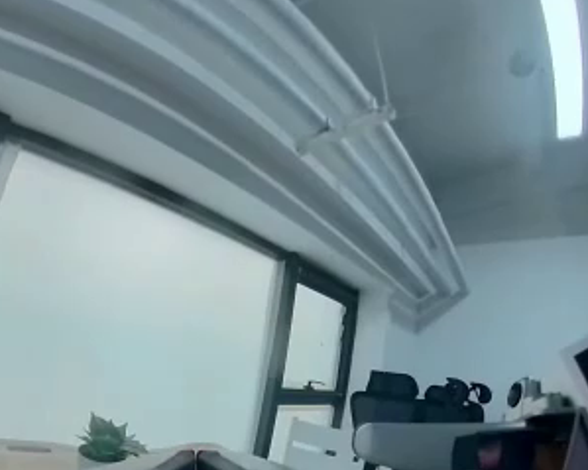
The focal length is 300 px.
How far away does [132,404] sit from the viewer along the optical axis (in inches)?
38.20

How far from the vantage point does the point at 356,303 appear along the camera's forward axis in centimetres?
248.3

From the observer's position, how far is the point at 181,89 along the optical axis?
1.060 m

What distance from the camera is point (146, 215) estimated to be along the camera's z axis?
122.9cm

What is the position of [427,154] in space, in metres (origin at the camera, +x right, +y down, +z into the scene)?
(1.301, -0.793, 3.036)

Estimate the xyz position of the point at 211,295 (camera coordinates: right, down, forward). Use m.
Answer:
(-0.404, 0.300, 1.432)

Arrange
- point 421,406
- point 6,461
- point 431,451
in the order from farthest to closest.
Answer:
point 421,406 → point 6,461 → point 431,451

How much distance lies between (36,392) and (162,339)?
587mm

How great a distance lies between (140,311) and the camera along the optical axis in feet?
3.627

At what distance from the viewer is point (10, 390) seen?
0.607 meters

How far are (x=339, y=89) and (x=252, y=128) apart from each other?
1.301 ft

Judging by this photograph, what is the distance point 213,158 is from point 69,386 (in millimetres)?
1072

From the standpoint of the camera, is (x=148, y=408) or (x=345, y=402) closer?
(x=148, y=408)

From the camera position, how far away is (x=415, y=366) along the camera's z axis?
112.06 inches

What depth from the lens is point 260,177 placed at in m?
1.381

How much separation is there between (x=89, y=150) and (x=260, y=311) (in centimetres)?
122.5

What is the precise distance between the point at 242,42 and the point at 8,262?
3.567 ft

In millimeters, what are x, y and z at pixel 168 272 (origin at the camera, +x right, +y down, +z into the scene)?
(-561, 156, 1259)

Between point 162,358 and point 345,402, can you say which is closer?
point 162,358

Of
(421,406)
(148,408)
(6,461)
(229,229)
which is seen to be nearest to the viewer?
(6,461)

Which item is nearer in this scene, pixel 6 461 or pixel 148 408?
pixel 6 461

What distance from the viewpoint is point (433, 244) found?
211.4 cm

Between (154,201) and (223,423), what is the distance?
1.202 metres
